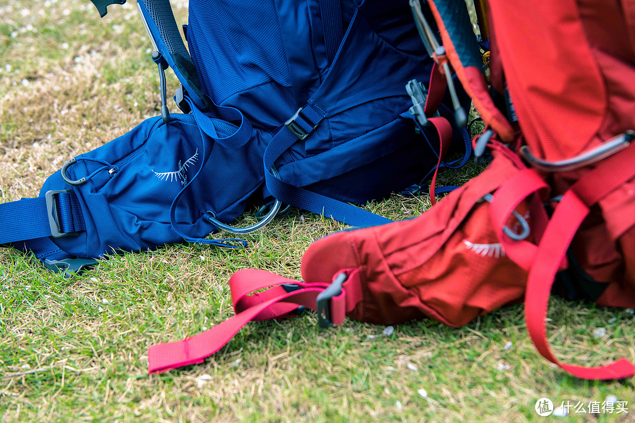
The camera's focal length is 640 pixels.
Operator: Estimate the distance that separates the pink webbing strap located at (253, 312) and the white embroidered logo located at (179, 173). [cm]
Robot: approximately 21.0 centimeters
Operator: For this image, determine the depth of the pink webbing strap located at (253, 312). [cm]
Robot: approximately 59.4 centimeters
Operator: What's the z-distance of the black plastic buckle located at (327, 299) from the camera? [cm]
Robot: approximately 56.7 centimeters
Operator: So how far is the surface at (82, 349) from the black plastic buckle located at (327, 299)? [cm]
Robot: approximately 25.2 centimeters
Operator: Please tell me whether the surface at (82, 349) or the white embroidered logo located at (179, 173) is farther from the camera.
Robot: the white embroidered logo located at (179, 173)
